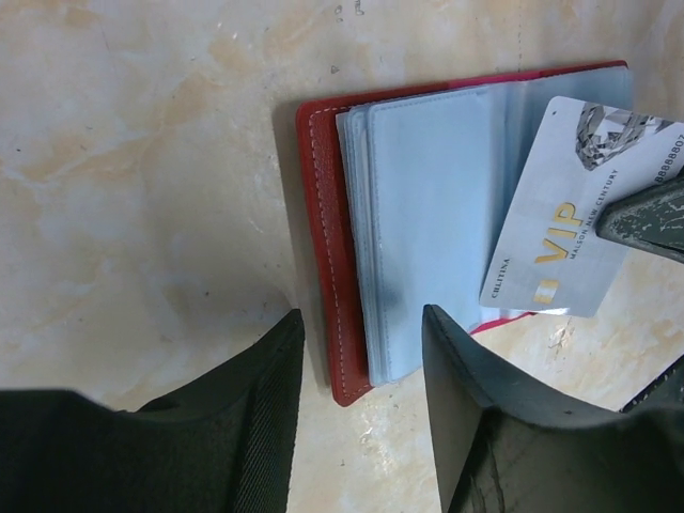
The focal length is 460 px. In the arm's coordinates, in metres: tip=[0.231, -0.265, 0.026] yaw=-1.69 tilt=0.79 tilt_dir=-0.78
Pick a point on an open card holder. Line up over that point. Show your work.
Open card holder: at (316, 192)
Spot straight below the gripper: (357, 311)
Error right in the image ≈ -0.014 m
Error up in the image ≈ 0.040 m
Image right, in the arm's axes = (cos(yaw), sin(yaw)) = (cos(-1.69), sin(-1.69)) = (-0.119, -0.993)
Image up, in the arm's axes = (-sin(yaw), cos(yaw)) = (0.993, -0.119)
Move = error right × image right + error up × image up = -0.014 × (-0.119, -0.993) + 0.040 × (0.993, -0.119) = (0.041, 0.009) m
Target = tip + move = (0.231, -0.265) + (0.041, 0.009) = (0.272, -0.256) m
Length of the move = √(0.041² + 0.009²) = 0.042 m
Lined up already (within 0.02 m)? 0.042 ≥ 0.02, so no
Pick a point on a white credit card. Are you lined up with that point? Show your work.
White credit card: at (578, 214)
Spot straight below the gripper: (357, 311)
Error right in the image ≈ 0.092 m
Error up in the image ≈ 0.026 m
Image right, in the arm's axes = (cos(yaw), sin(yaw)) = (cos(-1.69), sin(-1.69)) = (-0.119, -0.993)
Image up, in the arm's axes = (-sin(yaw), cos(yaw)) = (0.993, -0.119)
Move = error right × image right + error up × image up = 0.092 × (-0.119, -0.993) + 0.026 × (0.993, -0.119) = (0.015, -0.094) m
Target = tip + move = (0.231, -0.265) + (0.015, -0.094) = (0.246, -0.359) m
Length of the move = √(0.015² + (-0.094)²) = 0.095 m
Lined up (within 0.02 m)? 0.095 ≥ 0.02, so no
